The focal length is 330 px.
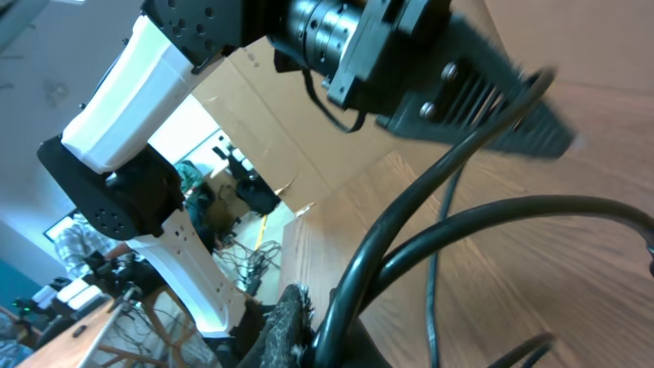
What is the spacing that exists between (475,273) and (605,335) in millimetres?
167

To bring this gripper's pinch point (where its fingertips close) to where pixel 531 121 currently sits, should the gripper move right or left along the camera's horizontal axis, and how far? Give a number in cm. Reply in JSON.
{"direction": "right", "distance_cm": 9.6}

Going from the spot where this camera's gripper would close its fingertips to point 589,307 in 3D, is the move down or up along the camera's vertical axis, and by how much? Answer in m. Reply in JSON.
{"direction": "down", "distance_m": 0.104}

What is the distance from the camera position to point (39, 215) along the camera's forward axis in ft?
13.882

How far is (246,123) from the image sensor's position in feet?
3.161

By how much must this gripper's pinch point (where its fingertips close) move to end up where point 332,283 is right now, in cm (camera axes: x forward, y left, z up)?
(58.9, -1.7, -17.4)

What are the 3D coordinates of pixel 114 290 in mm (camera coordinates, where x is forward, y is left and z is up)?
(1717, 1092, -566)

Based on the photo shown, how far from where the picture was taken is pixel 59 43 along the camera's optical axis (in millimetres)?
3577

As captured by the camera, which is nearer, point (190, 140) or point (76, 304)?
point (76, 304)

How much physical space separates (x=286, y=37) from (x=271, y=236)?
3.128m

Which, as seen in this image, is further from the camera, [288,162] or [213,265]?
[288,162]

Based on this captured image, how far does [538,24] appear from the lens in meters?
0.697

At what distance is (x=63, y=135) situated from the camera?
0.328 metres

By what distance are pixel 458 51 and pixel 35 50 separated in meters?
4.883

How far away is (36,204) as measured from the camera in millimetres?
4185

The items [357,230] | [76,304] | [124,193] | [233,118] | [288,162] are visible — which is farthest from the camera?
[76,304]

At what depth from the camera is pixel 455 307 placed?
1.535ft

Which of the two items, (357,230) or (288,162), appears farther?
(288,162)

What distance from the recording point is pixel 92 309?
6.519 feet

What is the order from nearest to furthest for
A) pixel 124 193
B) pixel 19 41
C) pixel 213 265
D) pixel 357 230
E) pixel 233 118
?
pixel 124 193 < pixel 213 265 < pixel 357 230 < pixel 233 118 < pixel 19 41

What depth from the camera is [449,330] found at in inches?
17.55

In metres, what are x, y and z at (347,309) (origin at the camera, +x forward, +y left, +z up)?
(0.073, -0.005, -0.028)

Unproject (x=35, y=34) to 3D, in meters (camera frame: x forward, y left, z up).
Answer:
(3.521, 3.089, 1.582)

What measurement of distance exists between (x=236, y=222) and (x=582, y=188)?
388.5 cm

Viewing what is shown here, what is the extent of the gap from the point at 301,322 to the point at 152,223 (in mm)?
362

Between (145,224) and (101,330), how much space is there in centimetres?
154.3

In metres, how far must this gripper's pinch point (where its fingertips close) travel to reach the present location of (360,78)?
0.111
